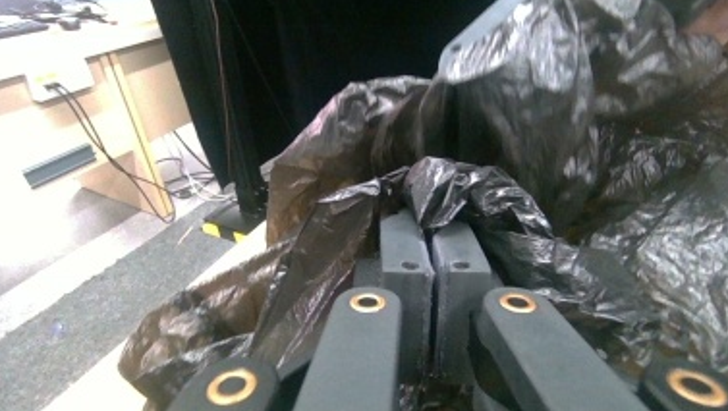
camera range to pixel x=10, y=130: 1.25 metres
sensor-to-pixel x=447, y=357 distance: 0.08 metres
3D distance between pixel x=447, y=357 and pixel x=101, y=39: 1.68 metres
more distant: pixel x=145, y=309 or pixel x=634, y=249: pixel x=145, y=309
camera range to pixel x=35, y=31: 1.39 metres
